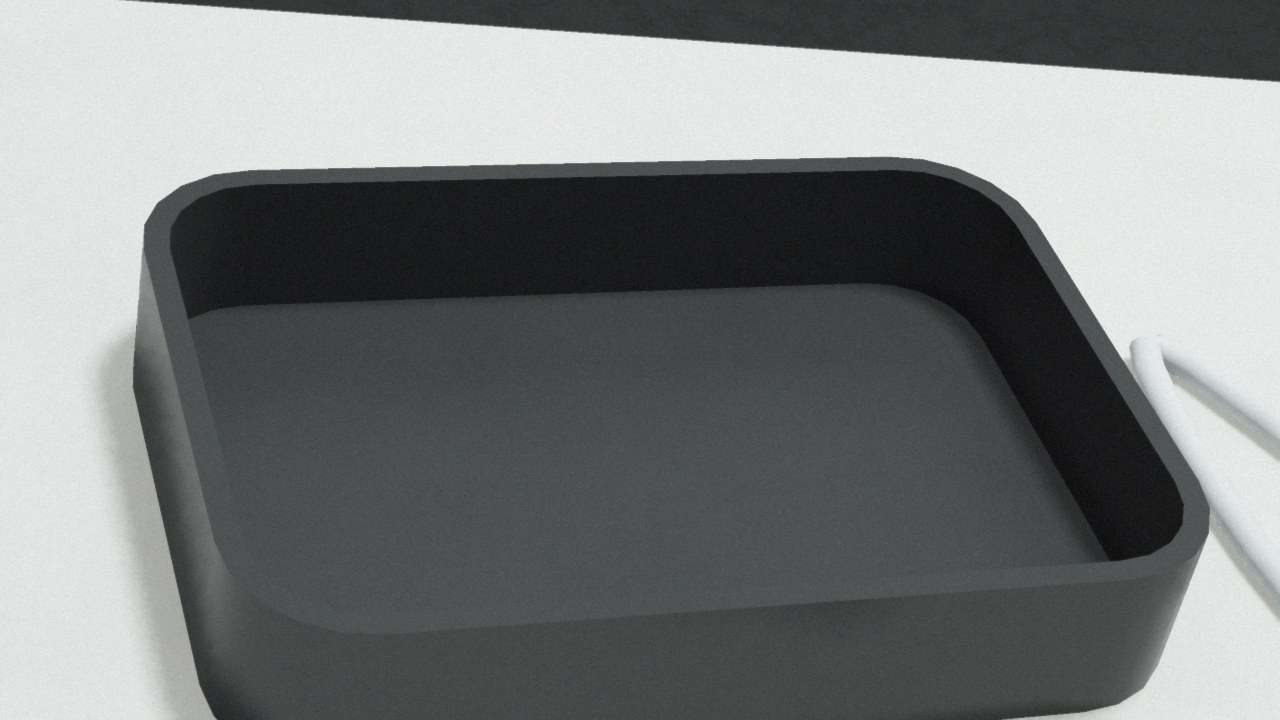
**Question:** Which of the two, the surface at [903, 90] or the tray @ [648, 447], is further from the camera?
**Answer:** the surface at [903, 90]

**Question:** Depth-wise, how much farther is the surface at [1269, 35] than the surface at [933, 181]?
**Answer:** 1806mm

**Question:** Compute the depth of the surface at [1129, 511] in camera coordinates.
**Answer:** 451mm

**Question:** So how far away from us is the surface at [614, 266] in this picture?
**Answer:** 489mm

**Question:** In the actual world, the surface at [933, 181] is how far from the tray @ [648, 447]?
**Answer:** 74mm

